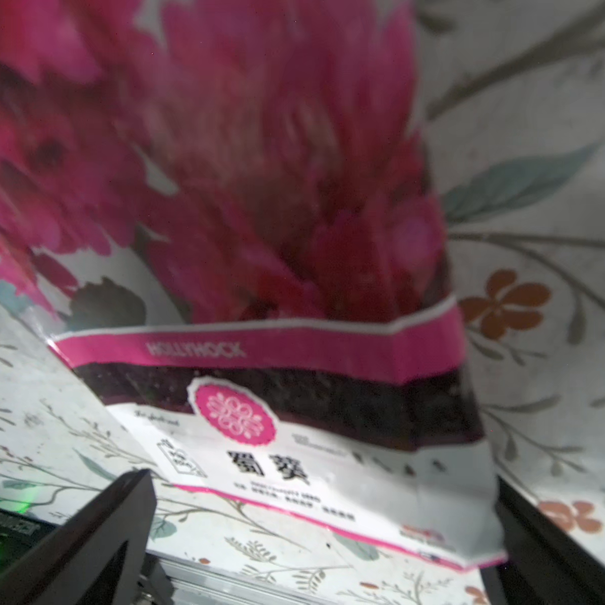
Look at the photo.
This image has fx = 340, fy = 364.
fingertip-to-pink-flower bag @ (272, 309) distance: 2.1 in
